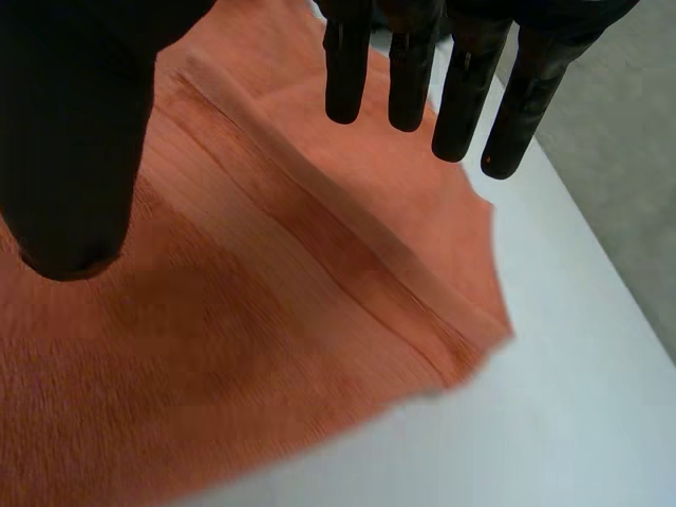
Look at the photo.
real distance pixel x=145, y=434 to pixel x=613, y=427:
35.0 centimetres
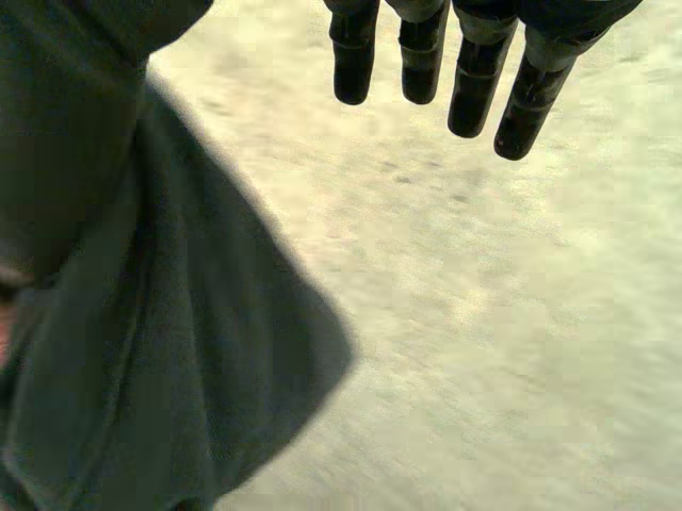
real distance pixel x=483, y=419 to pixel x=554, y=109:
41.6 centimetres
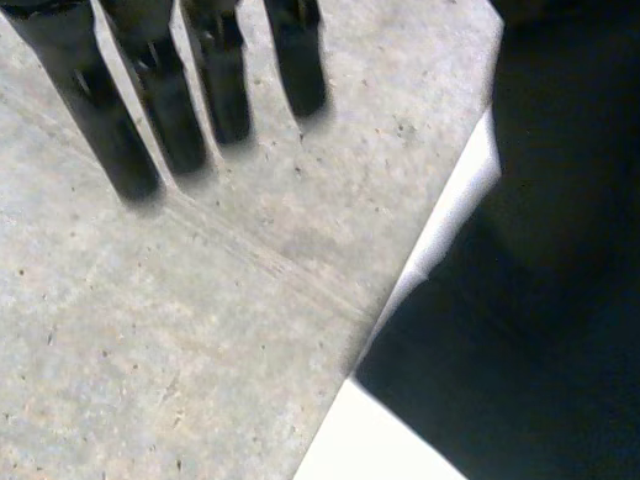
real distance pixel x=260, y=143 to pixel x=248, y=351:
21.7 centimetres
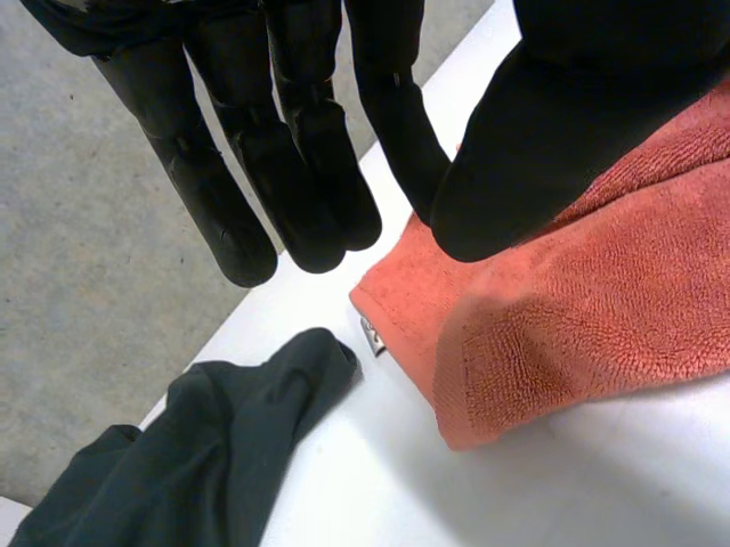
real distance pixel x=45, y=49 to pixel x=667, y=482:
67.8 centimetres
